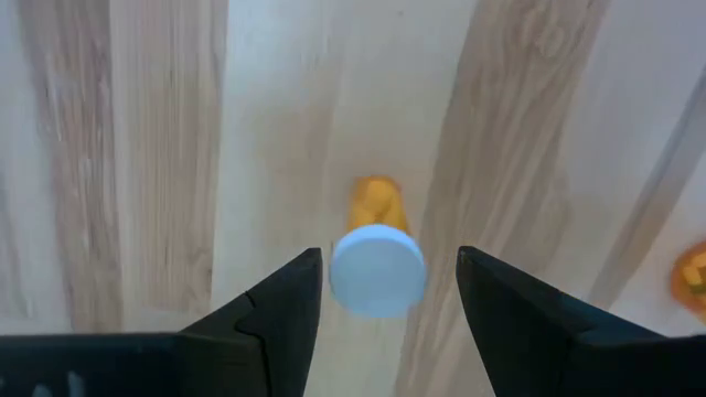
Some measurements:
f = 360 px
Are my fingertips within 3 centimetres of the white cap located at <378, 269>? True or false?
true
